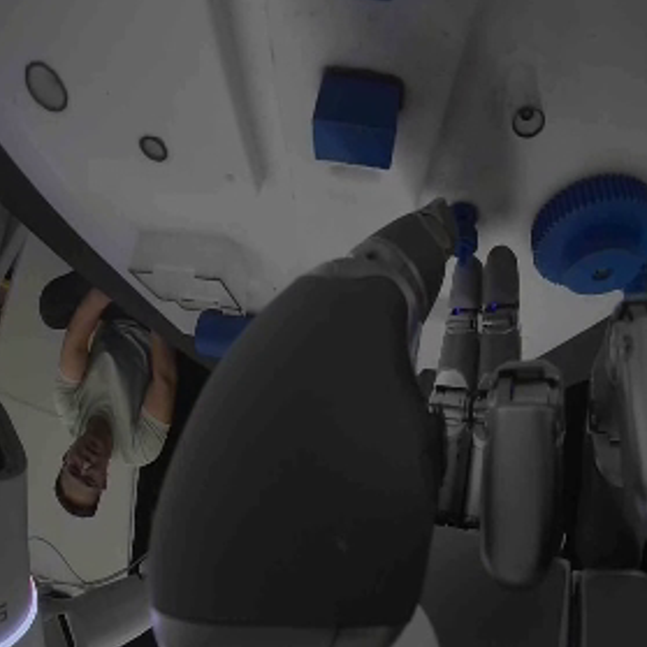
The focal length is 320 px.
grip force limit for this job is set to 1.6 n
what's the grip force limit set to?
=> the grip force limit is 1.6 n.
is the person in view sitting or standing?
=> looks like sitting
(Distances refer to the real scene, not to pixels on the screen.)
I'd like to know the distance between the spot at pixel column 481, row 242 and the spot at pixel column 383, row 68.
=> 3.6 inches
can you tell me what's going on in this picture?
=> a dark robotic hand is reaching over a pale surface with some blue parts on it, while a person sits off to the side.
